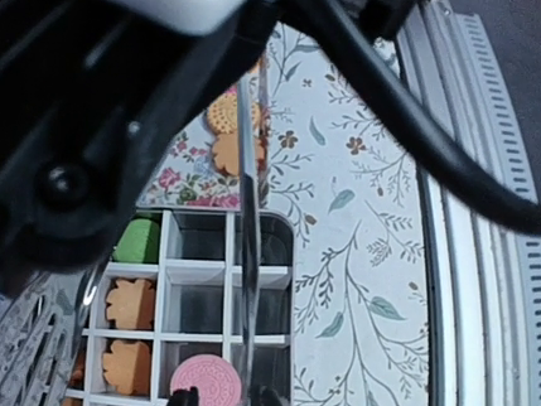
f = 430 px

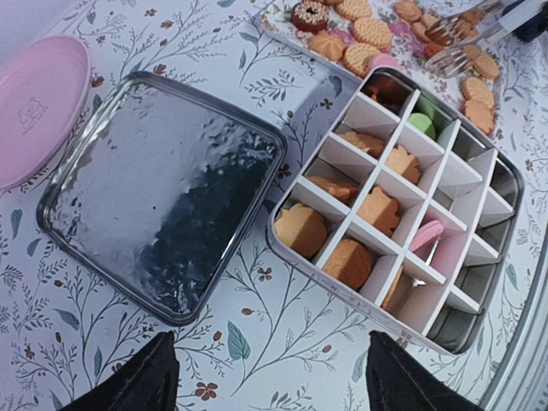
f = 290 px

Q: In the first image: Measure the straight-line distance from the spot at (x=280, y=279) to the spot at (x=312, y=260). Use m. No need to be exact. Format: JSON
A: {"answer_m": 0.06}
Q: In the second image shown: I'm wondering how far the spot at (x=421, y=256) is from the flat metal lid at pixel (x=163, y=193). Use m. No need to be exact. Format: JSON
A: {"answer_m": 0.22}
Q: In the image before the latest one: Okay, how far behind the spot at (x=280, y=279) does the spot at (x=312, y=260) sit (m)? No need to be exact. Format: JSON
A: {"answer_m": 0.05}
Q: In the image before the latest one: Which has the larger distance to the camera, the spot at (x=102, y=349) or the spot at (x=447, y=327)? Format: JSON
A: {"answer": "spot at (x=447, y=327)"}
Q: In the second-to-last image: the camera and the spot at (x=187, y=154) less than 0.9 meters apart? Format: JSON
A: {"answer": true}
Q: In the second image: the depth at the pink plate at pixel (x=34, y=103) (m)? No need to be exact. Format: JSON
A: {"answer_m": 0.25}
